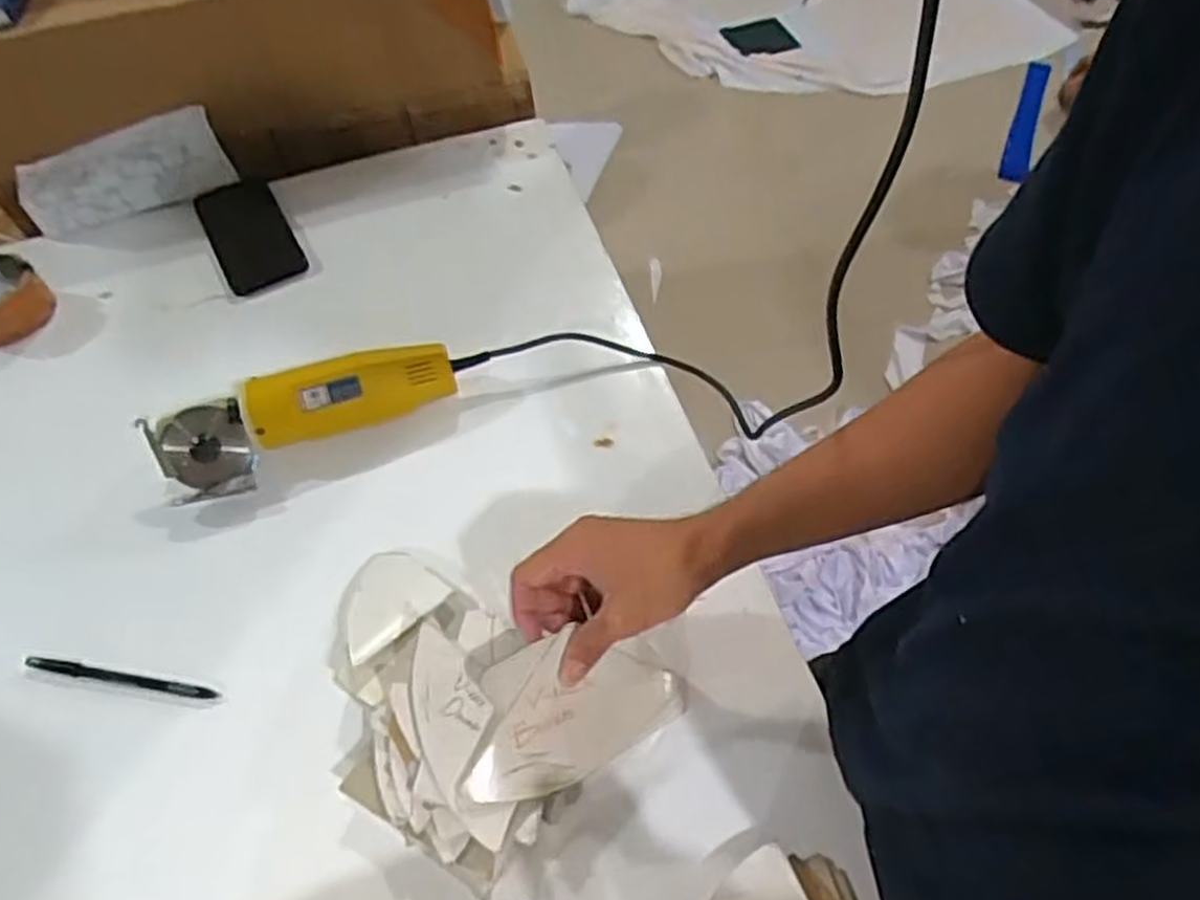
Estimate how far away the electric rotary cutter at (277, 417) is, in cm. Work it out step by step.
Edges: (159, 470), (450, 358)
True span across the view ≈ 26.2 cm
Span in pixels = √((450 − 159)² + (470 − 358)²) = 312 px
Focal length ≈ 840 px
Distance from the camera = focal length × true span ÷ span in pixels = 840 × 26.2 ÷ 312 = 70.5 cm
